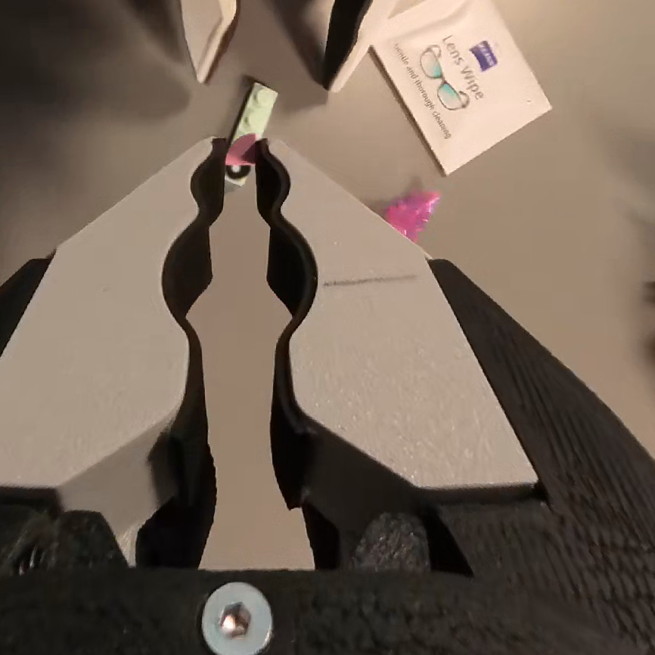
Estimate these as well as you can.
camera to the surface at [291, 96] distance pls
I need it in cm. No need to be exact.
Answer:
18 centimeters.
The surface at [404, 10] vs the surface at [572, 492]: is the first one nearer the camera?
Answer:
Nope.
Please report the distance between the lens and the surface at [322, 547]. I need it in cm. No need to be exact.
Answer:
20 centimeters.
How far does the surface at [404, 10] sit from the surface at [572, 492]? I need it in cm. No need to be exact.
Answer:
18 centimeters.
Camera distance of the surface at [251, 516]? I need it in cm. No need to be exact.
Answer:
19 centimeters.
